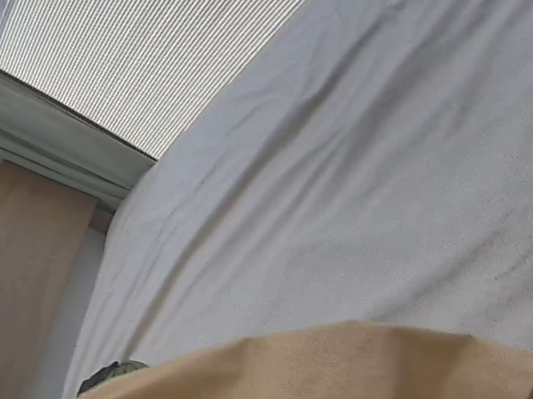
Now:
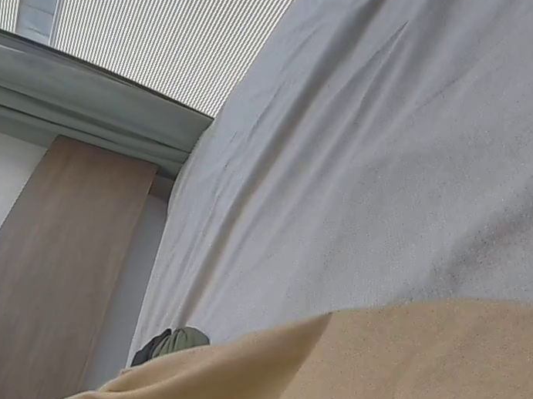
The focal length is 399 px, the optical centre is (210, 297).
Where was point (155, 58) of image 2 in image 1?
[106, 97]
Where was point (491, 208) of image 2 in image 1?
[387, 295]
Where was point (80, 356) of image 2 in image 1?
[17, 381]
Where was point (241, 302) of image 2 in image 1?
[187, 343]
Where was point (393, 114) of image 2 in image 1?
[324, 206]
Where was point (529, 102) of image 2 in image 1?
[421, 221]
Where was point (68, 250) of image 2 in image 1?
[8, 276]
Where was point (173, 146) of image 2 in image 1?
[115, 182]
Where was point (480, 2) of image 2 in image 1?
[401, 128]
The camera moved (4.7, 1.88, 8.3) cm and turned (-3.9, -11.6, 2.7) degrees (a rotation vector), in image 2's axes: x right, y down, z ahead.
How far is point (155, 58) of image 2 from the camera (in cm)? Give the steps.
In image 1: (106, 97)
Lens distortion: too large to triangulate
Depth ≈ 118.5 cm
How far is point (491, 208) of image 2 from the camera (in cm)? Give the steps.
In image 1: (387, 295)
Lens distortion: too large to triangulate
Depth ≈ 18.4 cm
